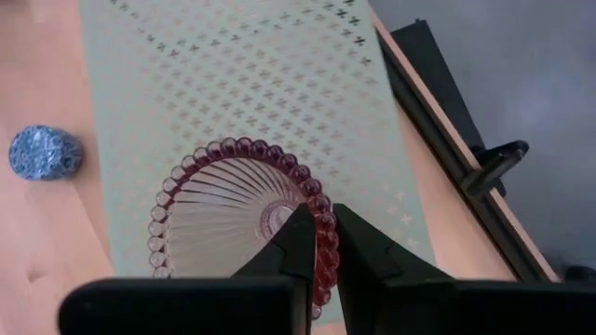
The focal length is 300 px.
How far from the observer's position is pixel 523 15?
3.942 ft

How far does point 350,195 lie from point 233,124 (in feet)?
0.314

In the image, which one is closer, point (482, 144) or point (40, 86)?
point (40, 86)

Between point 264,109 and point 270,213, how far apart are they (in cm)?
11.2

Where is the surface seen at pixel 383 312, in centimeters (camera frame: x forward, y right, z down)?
(5.7, 1.7, 2.8)

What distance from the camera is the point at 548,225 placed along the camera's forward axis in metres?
1.112

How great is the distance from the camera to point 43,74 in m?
0.382

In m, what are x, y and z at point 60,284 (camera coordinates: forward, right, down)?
(0.346, -0.272, 0.138)

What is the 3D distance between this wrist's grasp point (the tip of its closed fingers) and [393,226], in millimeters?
105

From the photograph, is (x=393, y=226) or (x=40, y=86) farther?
(x=40, y=86)

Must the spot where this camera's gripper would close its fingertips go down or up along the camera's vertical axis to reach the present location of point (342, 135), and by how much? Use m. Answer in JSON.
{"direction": "up", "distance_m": 0.039}

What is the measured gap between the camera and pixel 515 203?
3.717 feet

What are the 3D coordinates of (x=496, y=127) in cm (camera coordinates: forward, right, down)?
(116.8, 78.2, -15.0)

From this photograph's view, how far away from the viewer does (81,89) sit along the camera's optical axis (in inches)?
14.78

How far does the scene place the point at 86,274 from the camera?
0.345 m

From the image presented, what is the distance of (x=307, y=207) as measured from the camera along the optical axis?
0.335ft

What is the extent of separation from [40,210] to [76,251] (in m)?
0.069

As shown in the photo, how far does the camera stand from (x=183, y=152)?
0.701 ft

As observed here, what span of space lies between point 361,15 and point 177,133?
0.157m

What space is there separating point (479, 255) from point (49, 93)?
1.785ft

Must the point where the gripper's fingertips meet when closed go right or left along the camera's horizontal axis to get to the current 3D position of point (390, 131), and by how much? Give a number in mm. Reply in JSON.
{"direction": "right", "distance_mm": 53}

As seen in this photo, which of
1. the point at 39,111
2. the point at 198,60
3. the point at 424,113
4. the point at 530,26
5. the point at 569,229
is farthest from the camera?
the point at 530,26

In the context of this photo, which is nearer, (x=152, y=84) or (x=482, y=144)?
(x=152, y=84)

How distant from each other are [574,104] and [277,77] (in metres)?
1.441

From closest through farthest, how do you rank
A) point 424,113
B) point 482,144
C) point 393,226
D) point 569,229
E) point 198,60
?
point 393,226 < point 198,60 < point 424,113 < point 482,144 < point 569,229

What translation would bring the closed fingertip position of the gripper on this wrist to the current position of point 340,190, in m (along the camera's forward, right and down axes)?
(0.094, 0.019, -0.002)

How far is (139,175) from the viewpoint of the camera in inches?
8.42
